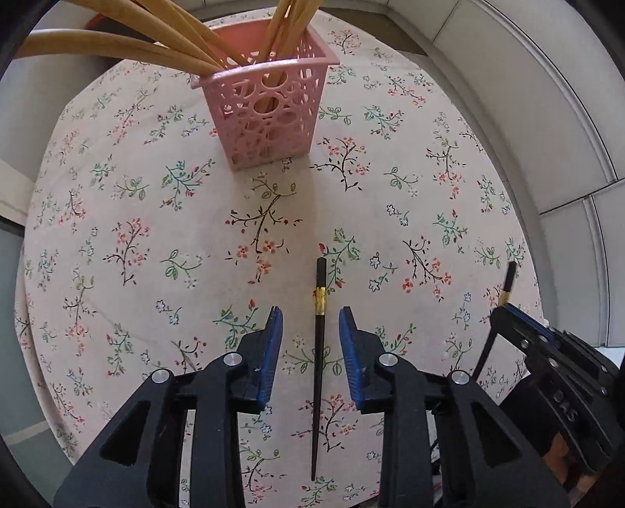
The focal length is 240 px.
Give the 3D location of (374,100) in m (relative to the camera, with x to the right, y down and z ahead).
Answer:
(0.067, -0.169, 0.218)

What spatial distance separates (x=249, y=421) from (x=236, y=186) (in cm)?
18.6

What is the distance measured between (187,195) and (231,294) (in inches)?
3.50

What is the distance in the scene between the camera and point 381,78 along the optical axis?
0.229m

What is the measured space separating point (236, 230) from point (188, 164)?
0.078 metres

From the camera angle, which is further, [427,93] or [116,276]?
[427,93]

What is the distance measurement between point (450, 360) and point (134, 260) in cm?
28.8

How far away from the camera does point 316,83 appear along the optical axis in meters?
0.113

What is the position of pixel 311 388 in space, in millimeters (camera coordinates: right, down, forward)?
(-1, 100, 161)

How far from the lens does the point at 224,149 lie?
15.0 centimetres

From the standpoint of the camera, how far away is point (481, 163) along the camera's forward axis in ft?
0.743

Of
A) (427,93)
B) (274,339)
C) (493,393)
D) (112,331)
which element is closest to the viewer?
(274,339)

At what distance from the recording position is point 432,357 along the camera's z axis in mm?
178

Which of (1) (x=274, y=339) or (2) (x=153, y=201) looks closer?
(1) (x=274, y=339)

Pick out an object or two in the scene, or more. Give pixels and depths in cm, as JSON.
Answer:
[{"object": "tablecloth", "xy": [390, 176], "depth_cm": 20.1}, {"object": "loose chopstick", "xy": [318, 352], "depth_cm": 16.6}, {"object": "pink basket", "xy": [269, 113], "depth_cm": 13.1}]

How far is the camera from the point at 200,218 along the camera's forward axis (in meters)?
0.173

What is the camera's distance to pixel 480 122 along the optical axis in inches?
23.28

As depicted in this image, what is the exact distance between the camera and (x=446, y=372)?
6.98 inches
